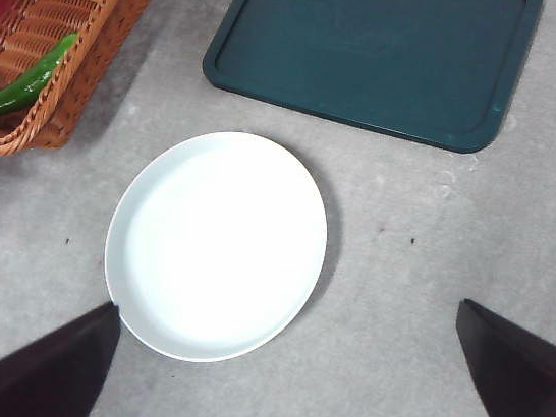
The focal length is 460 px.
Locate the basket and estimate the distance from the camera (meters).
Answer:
[51,54], 0.425 meters

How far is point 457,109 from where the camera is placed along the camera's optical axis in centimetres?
36.3

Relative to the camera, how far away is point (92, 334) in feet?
0.354

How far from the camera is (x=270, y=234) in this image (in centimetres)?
37.1

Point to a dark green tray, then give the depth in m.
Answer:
(376, 49), 0.402 m

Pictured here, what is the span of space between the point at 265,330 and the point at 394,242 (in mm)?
118

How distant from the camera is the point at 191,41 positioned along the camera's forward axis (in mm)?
465

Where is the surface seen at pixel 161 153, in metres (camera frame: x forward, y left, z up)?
(0.431, 0.109, 0.052)

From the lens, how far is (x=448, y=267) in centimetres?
33.1

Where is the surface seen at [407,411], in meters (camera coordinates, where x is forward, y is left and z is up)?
(0.309, -0.087, -0.137)

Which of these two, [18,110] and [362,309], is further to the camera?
[18,110]

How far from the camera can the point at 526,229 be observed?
325mm

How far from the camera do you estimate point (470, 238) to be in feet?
1.093

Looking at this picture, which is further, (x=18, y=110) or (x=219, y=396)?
(x=18, y=110)

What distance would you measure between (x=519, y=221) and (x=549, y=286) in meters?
0.049

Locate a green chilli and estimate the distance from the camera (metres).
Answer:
(17,86), 0.420 metres

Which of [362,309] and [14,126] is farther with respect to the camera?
[14,126]

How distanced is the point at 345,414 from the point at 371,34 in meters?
0.314

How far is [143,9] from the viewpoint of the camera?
49.4 centimetres

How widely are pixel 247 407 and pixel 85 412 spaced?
252mm
